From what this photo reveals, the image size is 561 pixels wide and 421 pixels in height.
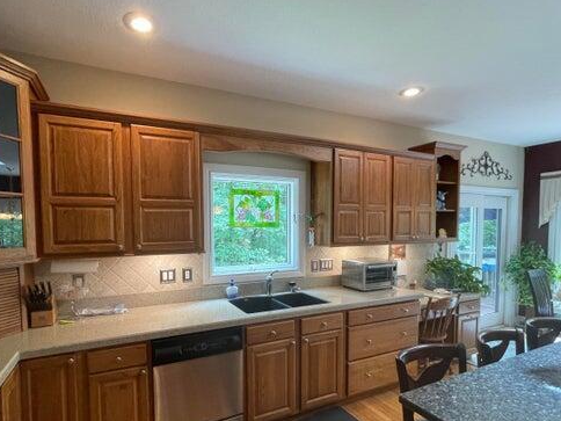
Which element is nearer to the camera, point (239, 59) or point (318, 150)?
point (239, 59)

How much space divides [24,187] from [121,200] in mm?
525

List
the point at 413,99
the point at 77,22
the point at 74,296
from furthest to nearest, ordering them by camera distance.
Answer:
the point at 413,99, the point at 74,296, the point at 77,22

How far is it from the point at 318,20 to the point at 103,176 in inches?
62.1

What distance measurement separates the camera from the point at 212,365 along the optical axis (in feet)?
6.41

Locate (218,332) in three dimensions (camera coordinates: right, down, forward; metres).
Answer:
(-0.43, 0.83, 1.99)

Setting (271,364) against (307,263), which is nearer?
(271,364)

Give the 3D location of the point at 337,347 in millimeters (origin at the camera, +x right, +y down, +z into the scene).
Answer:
(455, 1127, 2520)

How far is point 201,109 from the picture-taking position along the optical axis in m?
2.61

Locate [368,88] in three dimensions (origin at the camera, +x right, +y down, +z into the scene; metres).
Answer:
(0.70, -1.00, 2.81)

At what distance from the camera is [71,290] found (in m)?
2.04

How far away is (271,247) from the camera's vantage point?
120 inches

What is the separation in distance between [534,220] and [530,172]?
27.9 inches

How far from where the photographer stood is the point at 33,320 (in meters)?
1.75

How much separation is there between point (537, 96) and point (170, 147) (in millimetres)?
3208

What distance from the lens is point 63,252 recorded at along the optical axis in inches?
70.7

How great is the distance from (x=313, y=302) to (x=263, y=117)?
5.60ft

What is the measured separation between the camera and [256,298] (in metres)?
2.68

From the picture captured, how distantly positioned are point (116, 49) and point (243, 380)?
239 cm

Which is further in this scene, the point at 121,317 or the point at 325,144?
the point at 325,144

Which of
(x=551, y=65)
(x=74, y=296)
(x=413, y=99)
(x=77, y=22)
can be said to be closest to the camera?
(x=77, y=22)

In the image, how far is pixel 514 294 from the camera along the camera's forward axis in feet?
16.2

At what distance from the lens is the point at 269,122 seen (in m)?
2.94
